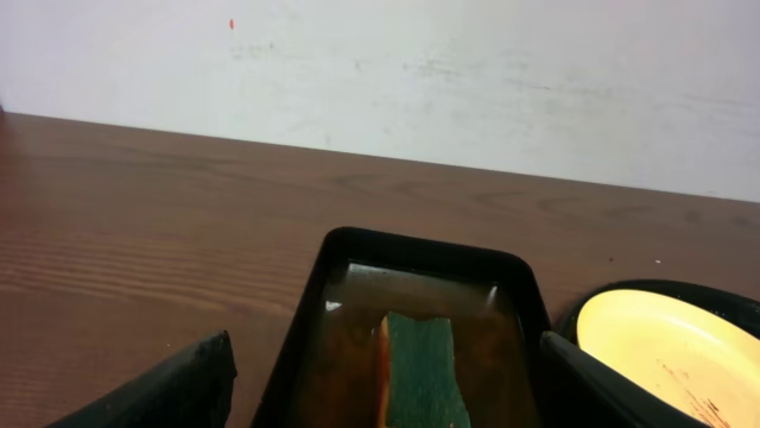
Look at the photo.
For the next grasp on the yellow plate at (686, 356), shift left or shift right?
right
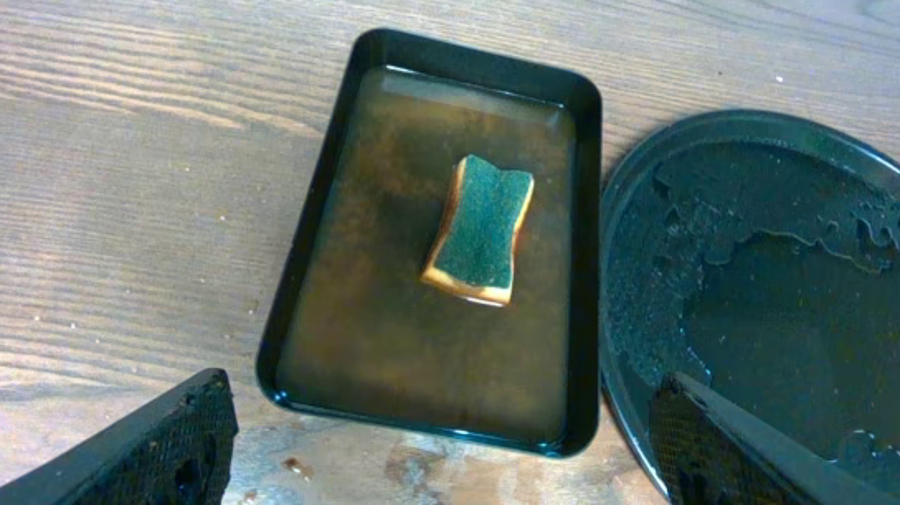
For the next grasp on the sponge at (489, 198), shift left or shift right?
right
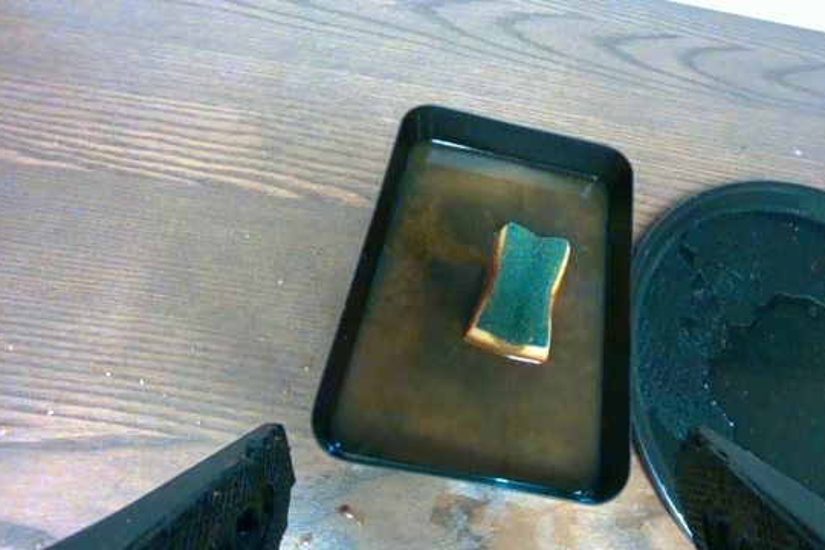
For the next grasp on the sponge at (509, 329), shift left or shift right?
right
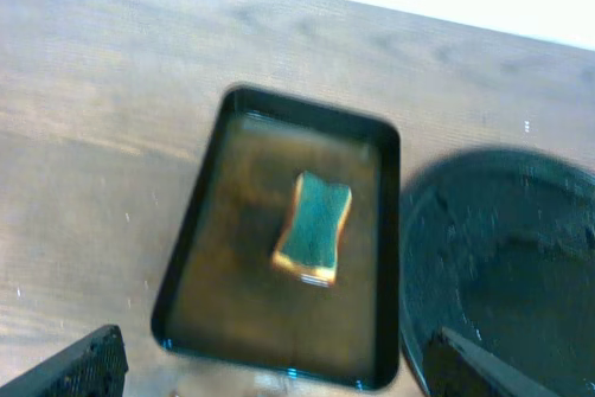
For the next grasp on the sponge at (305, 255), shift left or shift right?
right
